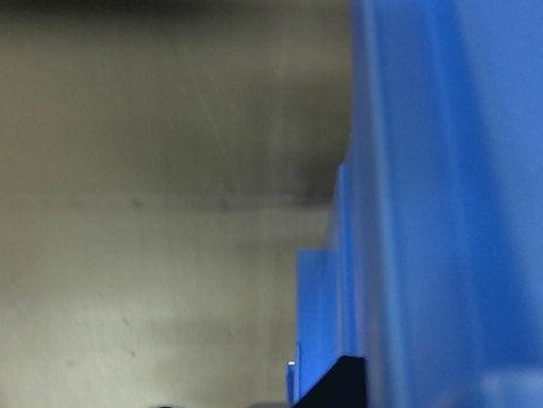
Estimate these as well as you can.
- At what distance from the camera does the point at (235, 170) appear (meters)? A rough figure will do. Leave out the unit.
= 0.37
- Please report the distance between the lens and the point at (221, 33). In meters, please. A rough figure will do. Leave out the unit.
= 0.33
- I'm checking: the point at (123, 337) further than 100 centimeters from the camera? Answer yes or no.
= No
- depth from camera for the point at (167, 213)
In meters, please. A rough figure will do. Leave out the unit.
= 0.38
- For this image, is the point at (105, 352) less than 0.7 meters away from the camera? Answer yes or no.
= Yes
